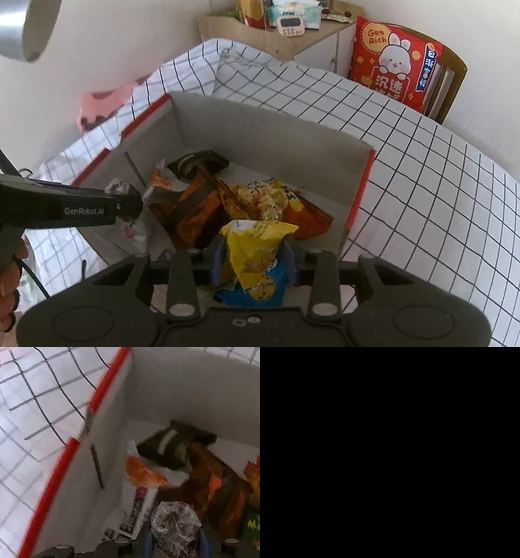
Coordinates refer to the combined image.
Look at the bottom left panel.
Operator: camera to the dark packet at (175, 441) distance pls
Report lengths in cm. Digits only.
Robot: 25.0
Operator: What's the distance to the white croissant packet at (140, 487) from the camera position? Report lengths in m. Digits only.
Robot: 0.216
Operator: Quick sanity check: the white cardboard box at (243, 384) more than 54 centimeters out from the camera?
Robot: no
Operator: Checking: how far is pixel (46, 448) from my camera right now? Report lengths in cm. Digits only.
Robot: 30.4
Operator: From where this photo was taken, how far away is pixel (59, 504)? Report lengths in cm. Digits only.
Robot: 16.3
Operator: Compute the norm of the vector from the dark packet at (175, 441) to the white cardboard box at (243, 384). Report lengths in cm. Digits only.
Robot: 8.7
